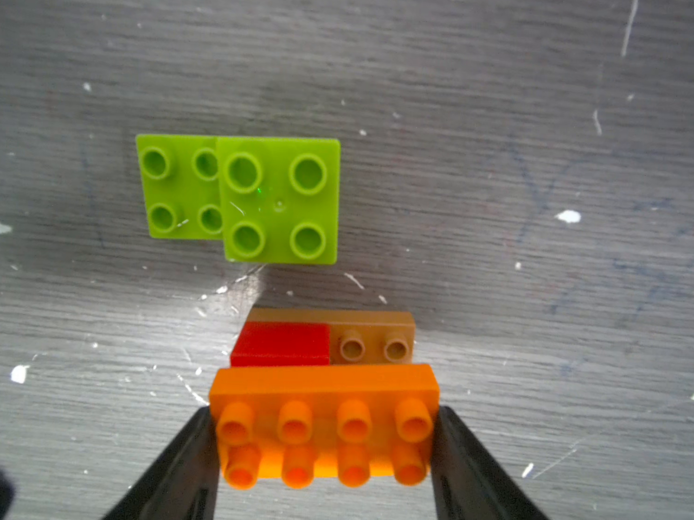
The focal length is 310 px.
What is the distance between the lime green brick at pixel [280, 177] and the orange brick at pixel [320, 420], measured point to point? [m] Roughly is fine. approximately 0.06 m
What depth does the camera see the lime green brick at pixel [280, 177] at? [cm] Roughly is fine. approximately 8 cm
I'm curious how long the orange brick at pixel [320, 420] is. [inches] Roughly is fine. approximately 2 in
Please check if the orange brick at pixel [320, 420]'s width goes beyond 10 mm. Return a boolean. true
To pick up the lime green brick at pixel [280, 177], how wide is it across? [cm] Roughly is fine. approximately 3 cm
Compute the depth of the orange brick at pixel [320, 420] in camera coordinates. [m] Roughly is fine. approximately 0.08 m
